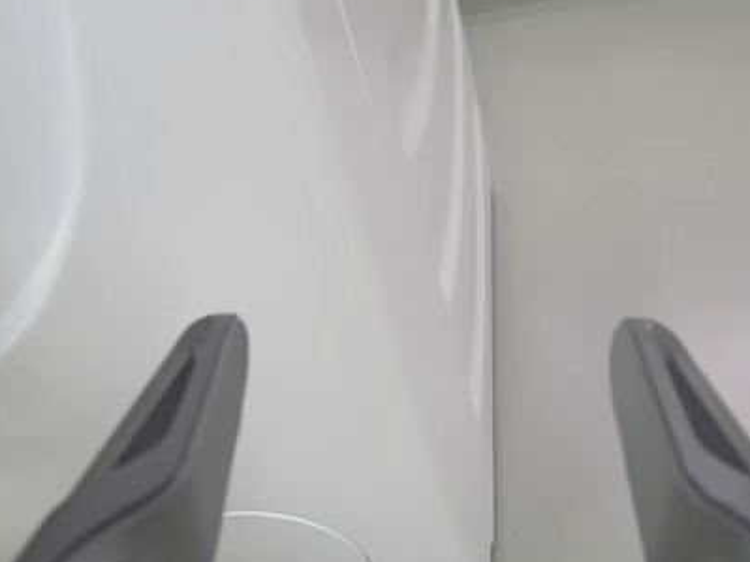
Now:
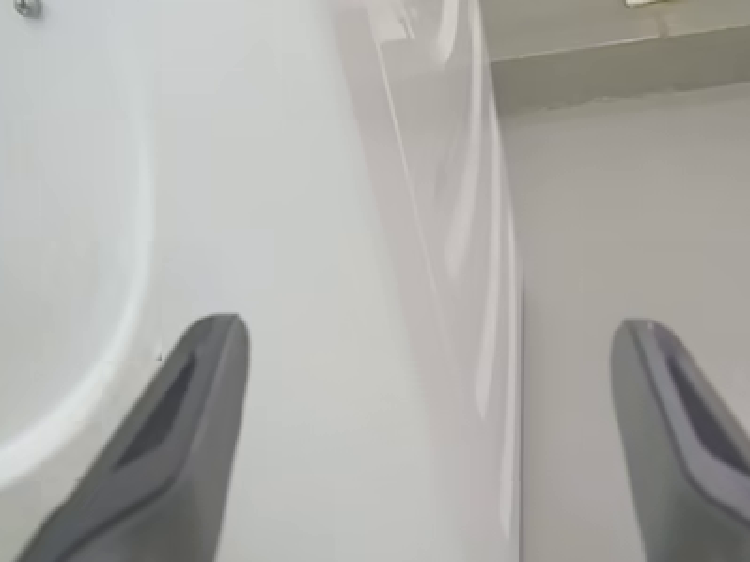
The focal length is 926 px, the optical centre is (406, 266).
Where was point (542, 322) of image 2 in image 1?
[511, 218]
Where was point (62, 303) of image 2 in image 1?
[2, 196]
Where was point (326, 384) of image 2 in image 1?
[278, 265]
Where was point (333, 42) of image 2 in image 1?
out of view
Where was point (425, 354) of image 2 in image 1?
[379, 230]
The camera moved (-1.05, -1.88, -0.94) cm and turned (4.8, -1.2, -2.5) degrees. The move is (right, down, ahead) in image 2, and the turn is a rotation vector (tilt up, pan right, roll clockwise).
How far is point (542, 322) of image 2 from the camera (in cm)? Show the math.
In image 1: (511, 218)
Lens distortion: small
Corrected for the turn = (511, 218) rotated by (-4.8, 1.2, 2.5) degrees = (531, 301)
Disparity in y = 301 - 322 = -21 px
Pixels from centre = 301 - 266 = 35 px
Depth = (focal length · move down - pixels from centre · move ahead) / disparity = (926 · (-1.88) - 35 · (-0.94)) / (-21) = (-1740.88 - (-32.9)) / (-21) = -1707.98 / (-21) = 81.3 cm
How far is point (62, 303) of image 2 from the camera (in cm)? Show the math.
In image 1: (2, 196)
Lens distortion: small
Corrected for the turn = (2, 196) rotated by (-4.8, 1.2, 2.5) degrees = (28, 257)
Disparity in y = 257 - 303 = -46 px
Pixels from centre = 257 - 266 = -9 px
Depth = (focal length · move down - pixels from centre · move ahead) / disparity = (926 · (-1.88) - (-9) · (-0.94)) / (-46) = (-1740.88 - 8.46) / (-46) = -1749.34 / (-46) = 38.0 cm
